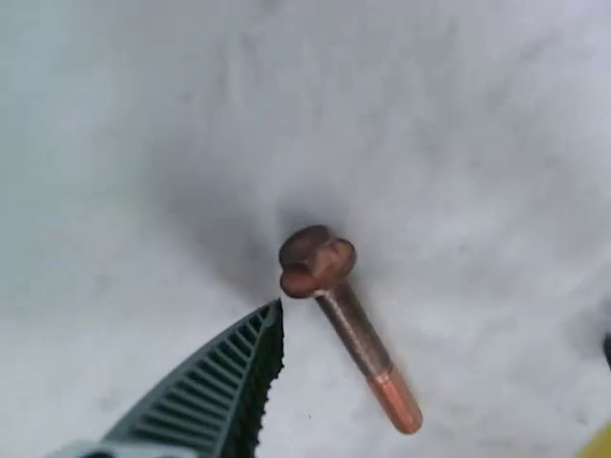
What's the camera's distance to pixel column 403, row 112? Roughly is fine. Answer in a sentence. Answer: From the lens, pixel column 403, row 112 is about 11 centimeters away.
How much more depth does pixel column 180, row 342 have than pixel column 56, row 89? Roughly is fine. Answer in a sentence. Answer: From the viewpoint, pixel column 180, row 342 is farther than pixel column 56, row 89 by approximately 3 centimeters.
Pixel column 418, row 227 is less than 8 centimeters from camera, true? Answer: No.
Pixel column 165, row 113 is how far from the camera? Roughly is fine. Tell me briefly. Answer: The depth of pixel column 165, row 113 is 11 centimeters.
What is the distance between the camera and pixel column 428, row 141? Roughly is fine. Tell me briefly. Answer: Pixel column 428, row 141 sits 12 centimeters from the camera.
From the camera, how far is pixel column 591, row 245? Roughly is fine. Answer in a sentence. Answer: The distance between the camera and pixel column 591, row 245 comes out to 13 centimeters.
